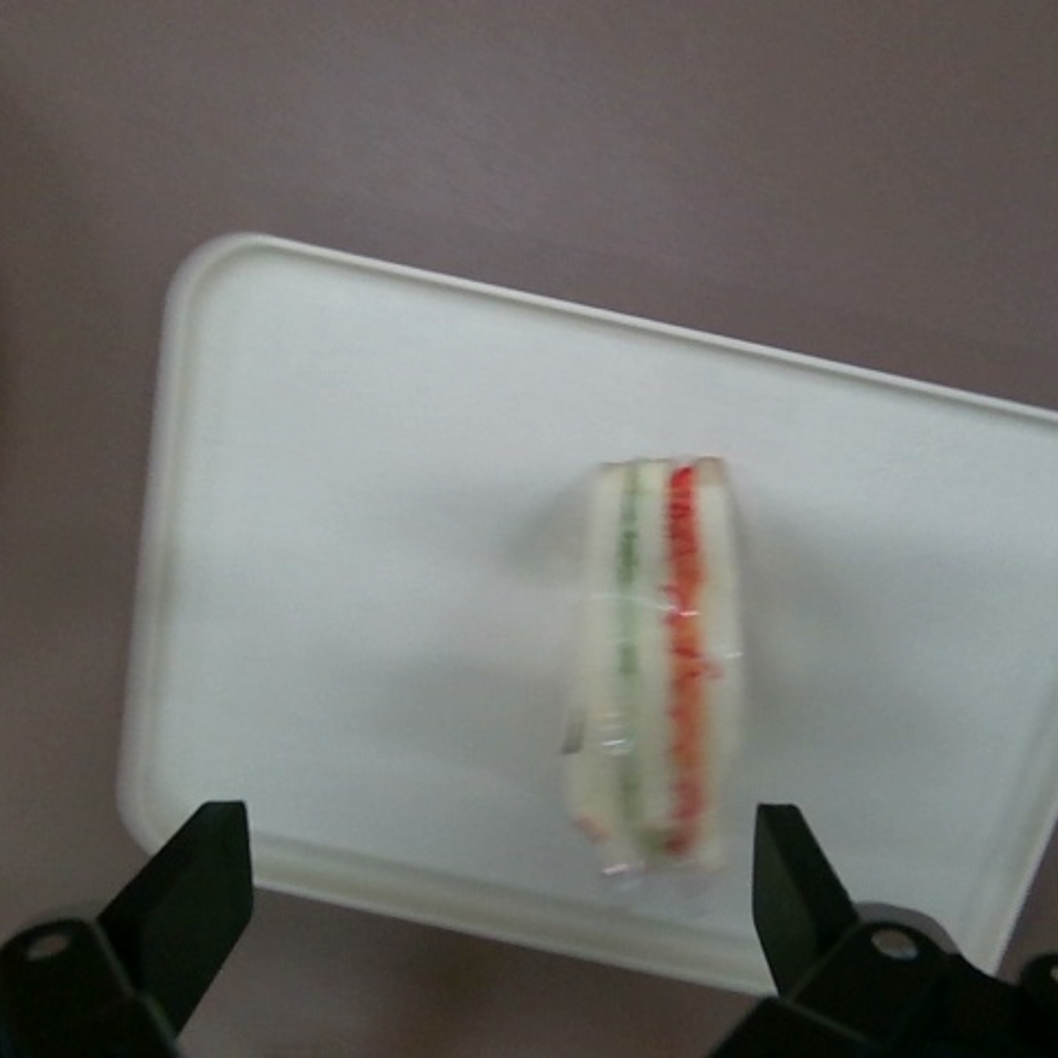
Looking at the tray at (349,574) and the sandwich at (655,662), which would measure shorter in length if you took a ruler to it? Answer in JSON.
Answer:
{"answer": "sandwich"}
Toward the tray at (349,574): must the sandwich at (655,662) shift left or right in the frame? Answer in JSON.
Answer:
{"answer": "left"}
